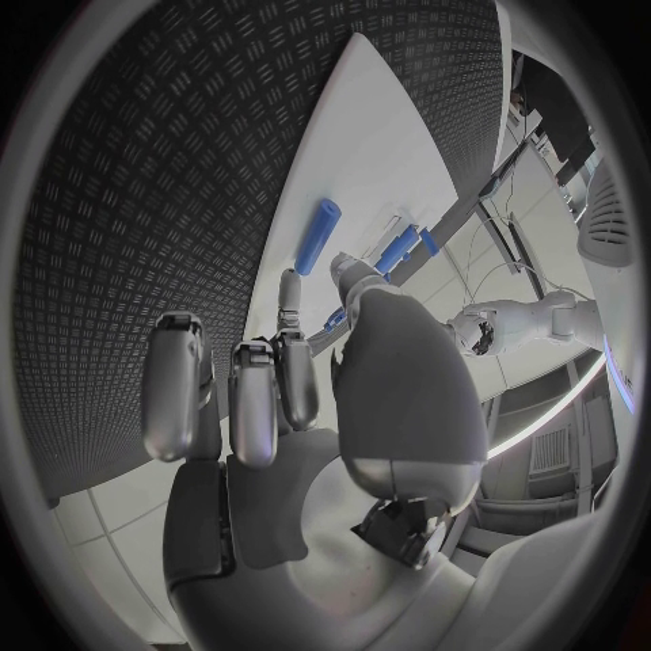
Give me the depth of the surface at (418, 278). Measure in cm. -> 153.9cm
Camera distance of the surface at (351, 144) in cm? -> 8.0cm
please estimate depth for the surface at (438, 212)
Measure in cm. -> 26.1cm
Roughly how far is the surface at (232, 242) from the surface at (351, 144) in the actual scene in cm? -> 7.9cm
What's the camera depth reading for the surface at (263, 274) in cm? -> 12.8cm
Could you check which is nearer to the camera, the surface at (243, 334) or the surface at (275, 210)? -> The surface at (275, 210)
